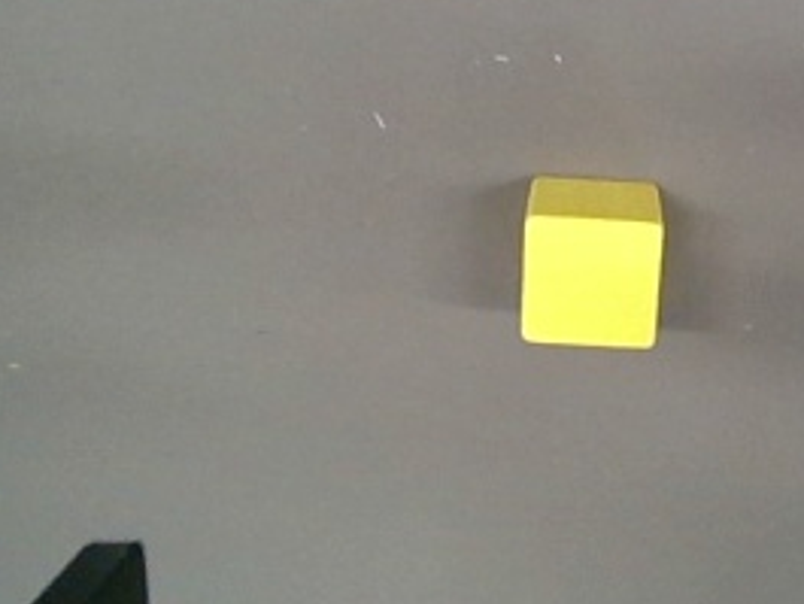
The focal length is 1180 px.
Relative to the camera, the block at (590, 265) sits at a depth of 426 millimeters.
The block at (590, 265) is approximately 51 millimeters in width.
